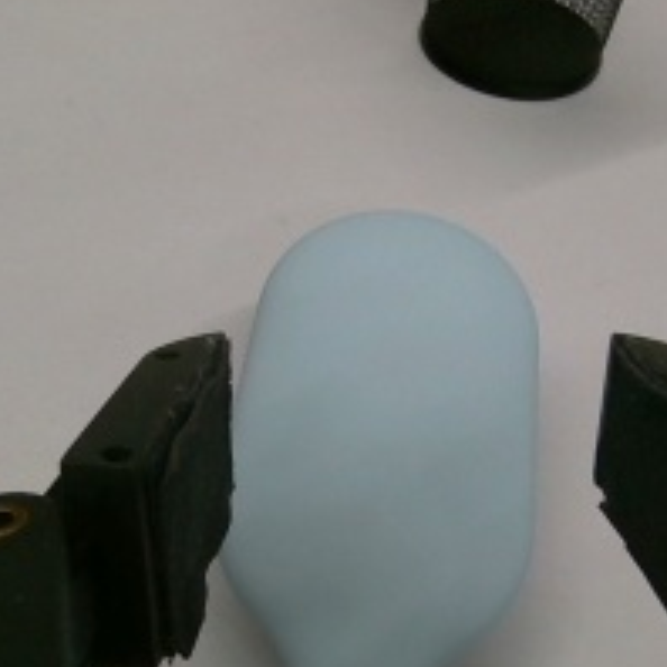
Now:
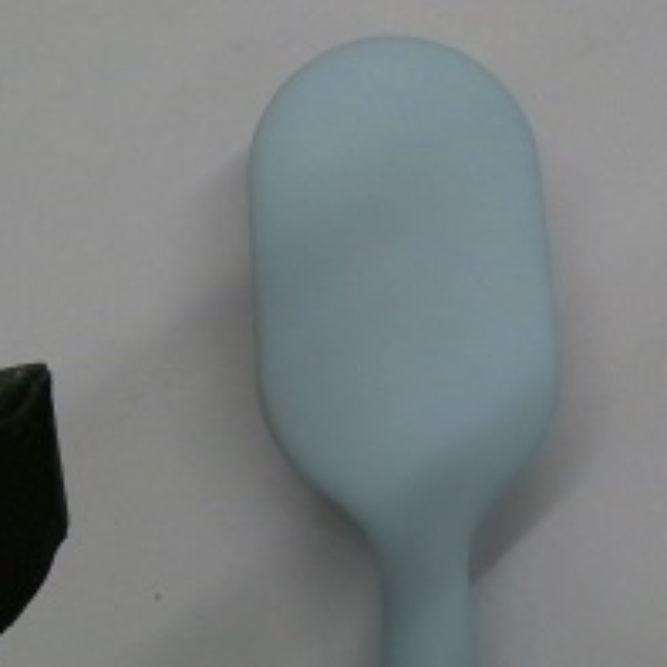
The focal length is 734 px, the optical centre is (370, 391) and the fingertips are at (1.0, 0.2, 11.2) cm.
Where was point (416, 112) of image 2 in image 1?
[425, 269]
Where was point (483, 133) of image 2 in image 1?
[485, 296]
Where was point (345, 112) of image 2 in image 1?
[359, 257]
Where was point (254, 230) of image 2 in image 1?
[253, 342]
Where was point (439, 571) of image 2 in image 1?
out of view
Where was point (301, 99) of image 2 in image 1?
[321, 240]
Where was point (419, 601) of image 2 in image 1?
out of view
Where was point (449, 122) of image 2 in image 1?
[455, 282]
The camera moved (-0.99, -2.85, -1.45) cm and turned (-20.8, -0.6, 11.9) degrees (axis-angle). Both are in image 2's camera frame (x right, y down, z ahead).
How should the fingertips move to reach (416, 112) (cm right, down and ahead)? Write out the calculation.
Same point in image 1: (425, 269)
Lens distortion: small
With the camera's turn undone = (425, 269) rotated by (20.8, 0.6, -11.9) degrees = (381, -47)
Disparity in y = -47 - 112 = -159 px
Pixels from centre = -47 - 391 = -438 px
Depth = (focal length · move down - pixels from centre · move ahead) / disparity = (734 · (-2.85) - (-438) · (-1.45)) / (-159) = (-2091.9 - 635.1) / (-159) = -2727 / (-159) = 17.2 cm
Right of the camera = (x - centre x) · depth / focal length = (416 - 370) · 17.2 / 734 = 1.1 cm
Down from the camera = (y - centre y) · depth / focal length = (112 - 391) · 17.2 / 734 = -6.5 cm
Offset = (right, down, depth) - fingertips = (1.1, -6.5, 17.2) - (1.0, 0.2, 11.2) = (0.1, -6.7, 6.0) cm
Between the fingers? no
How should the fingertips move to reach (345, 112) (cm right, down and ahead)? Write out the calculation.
Same point in image 1: (359, 257)
Lens distortion: small
With the camera's turn undone = (359, 257) rotated by (20.8, 0.6, -11.9) degrees = (304, -45)
Disparity in y = -45 - 112 = -157 px
Pixels from centre = -45 - 391 = -436 px
Depth = (focal length · move down - pixels from centre · move ahead) / disparity = (734 · (-2.85) - (-436) · (-1.45)) / (-157) = (-2091.9 - 632.2) / (-157) = -2724.1 / (-157) = 17.4 cm
Right of the camera = (x - centre x) · depth / focal length = (345 - 370) · 17.4 / 734 = -0.6 cm
Down from the camera = (y - centre y) · depth / focal length = (112 - 391) · 17.4 / 734 = -6.6 cm
Offset = (right, down, depth) - fingertips = (-0.6, -6.6, 17.4) - (1.0, 0.2, 11.2) = (-1.6, -6.8, 6.2) cm
Between the fingers? no
